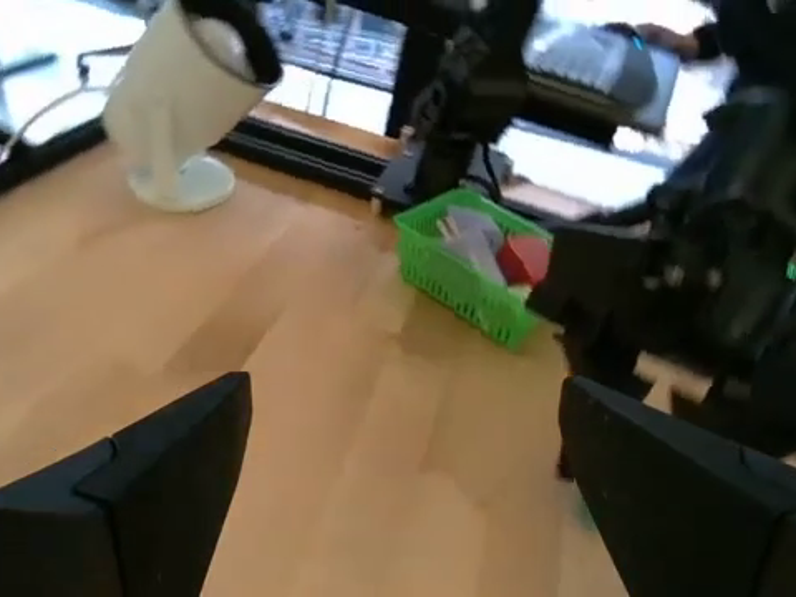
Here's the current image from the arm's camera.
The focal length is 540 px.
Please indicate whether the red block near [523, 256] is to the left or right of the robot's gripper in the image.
Right
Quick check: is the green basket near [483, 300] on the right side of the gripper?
Yes
